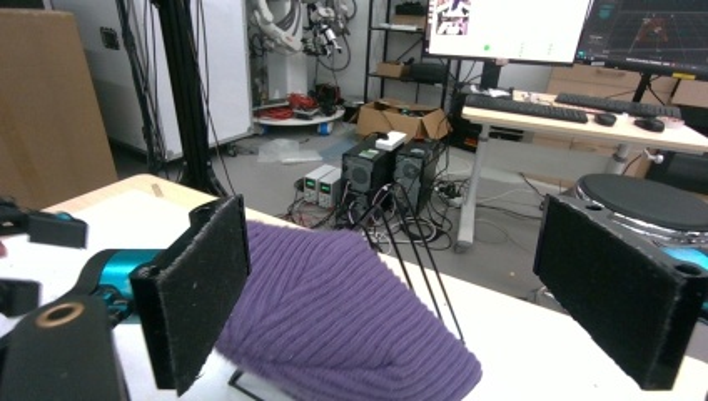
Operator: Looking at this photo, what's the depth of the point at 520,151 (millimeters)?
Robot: 1763 mm
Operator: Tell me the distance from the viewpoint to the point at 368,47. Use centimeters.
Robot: 299.9 cm
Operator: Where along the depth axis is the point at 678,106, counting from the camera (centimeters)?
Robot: 187.4 cm
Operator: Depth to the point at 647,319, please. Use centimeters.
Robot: 6.7 cm
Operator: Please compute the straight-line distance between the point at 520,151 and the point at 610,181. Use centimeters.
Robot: 77.4 cm
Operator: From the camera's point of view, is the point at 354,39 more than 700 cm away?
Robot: Nope
